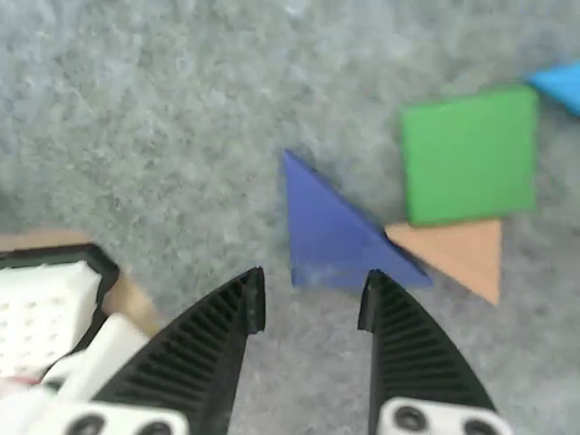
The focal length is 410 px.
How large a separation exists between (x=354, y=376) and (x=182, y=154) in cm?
11.8

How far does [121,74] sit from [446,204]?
11.0 centimetres

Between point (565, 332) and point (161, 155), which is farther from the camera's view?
point (565, 332)

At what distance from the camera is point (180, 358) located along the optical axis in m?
0.090

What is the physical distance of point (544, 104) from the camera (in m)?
0.123

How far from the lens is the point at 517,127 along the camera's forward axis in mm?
120

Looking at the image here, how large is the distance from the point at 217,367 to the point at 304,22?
0.095 m

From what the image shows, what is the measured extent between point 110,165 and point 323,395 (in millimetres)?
132

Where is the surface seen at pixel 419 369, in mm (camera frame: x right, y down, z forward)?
(26, 33, 89)

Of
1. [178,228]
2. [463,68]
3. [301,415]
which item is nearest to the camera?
[463,68]

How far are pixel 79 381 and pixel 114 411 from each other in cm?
8.4

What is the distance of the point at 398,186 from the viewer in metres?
0.138

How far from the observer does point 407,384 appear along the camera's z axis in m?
0.085

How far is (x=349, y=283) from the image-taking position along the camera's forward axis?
151 mm

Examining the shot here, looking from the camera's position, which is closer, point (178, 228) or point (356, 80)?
point (356, 80)

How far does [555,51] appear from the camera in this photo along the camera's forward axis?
0.117 metres

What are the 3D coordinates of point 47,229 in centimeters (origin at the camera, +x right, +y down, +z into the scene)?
(-9.5, 0.4, 15.5)

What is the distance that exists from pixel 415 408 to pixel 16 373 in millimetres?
168

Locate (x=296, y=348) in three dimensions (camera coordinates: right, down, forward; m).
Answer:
(-0.001, 0.055, 0.174)

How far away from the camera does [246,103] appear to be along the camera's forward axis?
0.422 feet

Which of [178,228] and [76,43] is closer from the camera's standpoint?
[76,43]

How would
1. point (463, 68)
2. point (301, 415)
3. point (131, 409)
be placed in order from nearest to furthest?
point (131, 409), point (463, 68), point (301, 415)

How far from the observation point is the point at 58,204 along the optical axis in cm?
15.0
